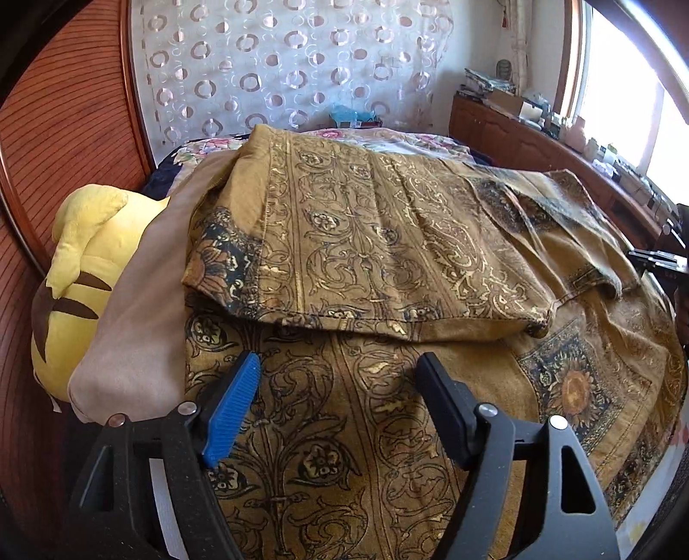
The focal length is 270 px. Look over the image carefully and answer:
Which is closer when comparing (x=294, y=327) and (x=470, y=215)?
(x=294, y=327)

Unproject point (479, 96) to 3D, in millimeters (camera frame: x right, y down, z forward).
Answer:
(1045, -1419, 1356)

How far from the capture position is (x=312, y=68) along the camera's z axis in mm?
1340

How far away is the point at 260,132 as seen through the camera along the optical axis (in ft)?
0.620

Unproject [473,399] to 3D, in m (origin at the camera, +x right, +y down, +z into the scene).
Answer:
(0.047, 0.038, 0.077)

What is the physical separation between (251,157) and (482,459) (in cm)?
20.7

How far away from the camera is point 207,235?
0.121 meters

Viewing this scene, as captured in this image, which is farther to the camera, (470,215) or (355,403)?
(470,215)

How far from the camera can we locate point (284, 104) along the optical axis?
150.7 centimetres

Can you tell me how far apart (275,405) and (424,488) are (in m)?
0.075

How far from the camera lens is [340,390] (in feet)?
0.340

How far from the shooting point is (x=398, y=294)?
0.144m

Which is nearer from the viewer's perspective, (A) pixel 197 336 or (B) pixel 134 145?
(A) pixel 197 336

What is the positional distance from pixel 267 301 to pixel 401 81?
2092mm

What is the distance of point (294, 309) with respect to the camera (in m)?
0.123

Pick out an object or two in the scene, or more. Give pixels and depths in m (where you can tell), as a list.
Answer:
- yellow plush (86,276)
- gold cloth (366,241): 0.167 m

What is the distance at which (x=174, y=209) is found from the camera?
163mm

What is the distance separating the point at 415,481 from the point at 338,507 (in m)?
0.035
